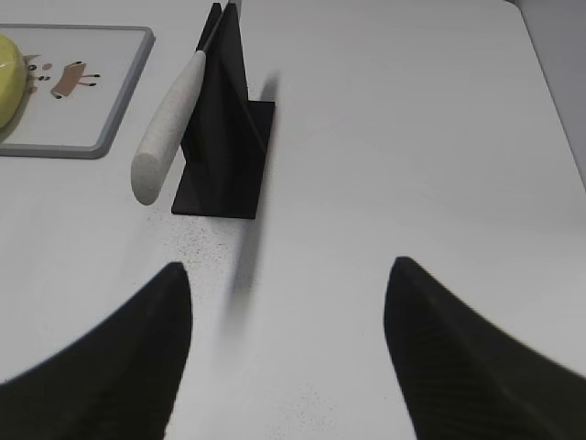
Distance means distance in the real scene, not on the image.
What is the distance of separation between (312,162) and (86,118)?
25.1cm

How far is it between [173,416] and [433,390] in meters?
0.28

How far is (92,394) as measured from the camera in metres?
0.07

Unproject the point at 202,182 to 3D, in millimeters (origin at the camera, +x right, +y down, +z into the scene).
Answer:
(-76, -17, 373)

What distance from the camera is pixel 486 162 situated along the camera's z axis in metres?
0.44

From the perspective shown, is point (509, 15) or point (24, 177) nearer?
point (24, 177)

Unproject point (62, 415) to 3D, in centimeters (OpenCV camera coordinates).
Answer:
(-3.1, 2.9, 6.1)

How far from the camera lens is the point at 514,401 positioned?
64mm

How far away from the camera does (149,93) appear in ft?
1.70

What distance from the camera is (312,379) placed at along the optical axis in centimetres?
32.6

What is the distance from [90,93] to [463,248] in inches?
16.81

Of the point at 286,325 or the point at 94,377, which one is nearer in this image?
the point at 94,377

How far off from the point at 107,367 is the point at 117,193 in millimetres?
387

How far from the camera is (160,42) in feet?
1.88

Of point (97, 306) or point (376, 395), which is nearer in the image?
point (376, 395)

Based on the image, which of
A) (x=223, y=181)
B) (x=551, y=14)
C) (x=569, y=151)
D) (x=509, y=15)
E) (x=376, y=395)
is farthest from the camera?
(x=509, y=15)

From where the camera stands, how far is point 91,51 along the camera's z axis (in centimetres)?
55.6

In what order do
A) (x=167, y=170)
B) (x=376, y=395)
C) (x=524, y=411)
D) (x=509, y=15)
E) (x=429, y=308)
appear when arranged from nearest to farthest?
1. (x=524, y=411)
2. (x=429, y=308)
3. (x=167, y=170)
4. (x=376, y=395)
5. (x=509, y=15)

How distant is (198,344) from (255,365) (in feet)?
0.16

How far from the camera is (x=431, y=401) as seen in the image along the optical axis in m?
0.09

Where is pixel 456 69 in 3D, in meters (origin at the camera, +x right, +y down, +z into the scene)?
(0.186, -0.154, 0.522)

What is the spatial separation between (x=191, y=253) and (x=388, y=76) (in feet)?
0.99

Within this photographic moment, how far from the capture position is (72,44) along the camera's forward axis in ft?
1.86
